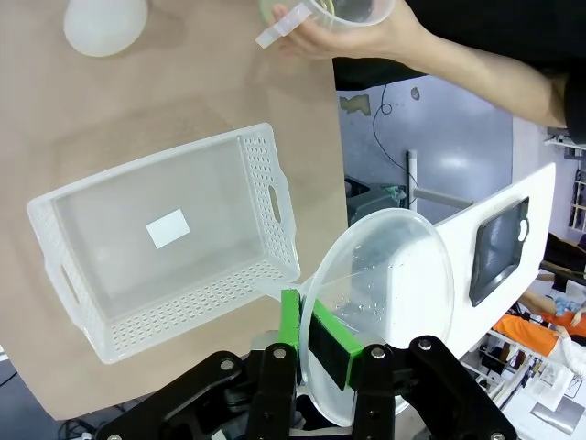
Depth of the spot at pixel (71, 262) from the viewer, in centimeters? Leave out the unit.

34.6

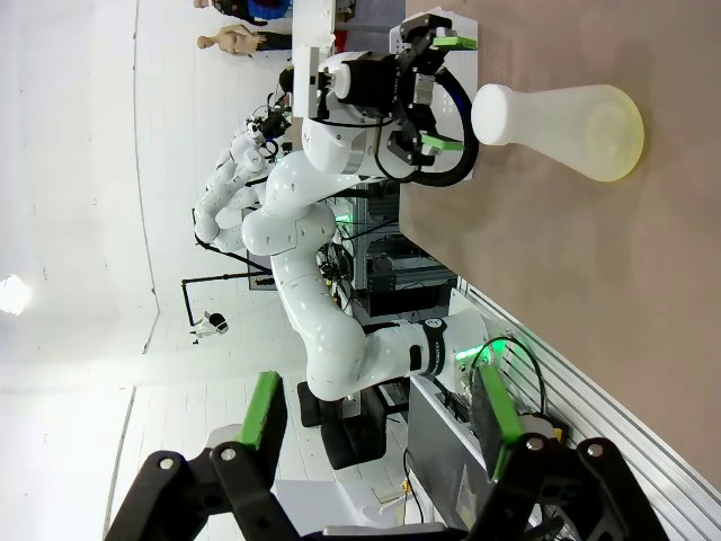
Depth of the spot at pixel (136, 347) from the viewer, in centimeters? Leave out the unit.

385.7

